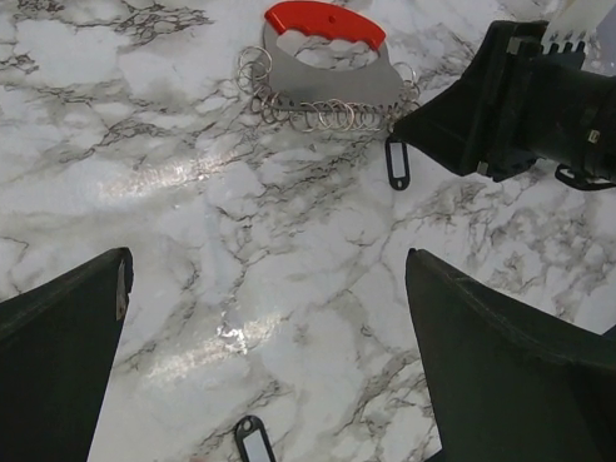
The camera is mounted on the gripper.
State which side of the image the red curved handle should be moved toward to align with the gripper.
left
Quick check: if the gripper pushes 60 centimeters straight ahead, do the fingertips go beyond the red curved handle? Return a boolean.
true
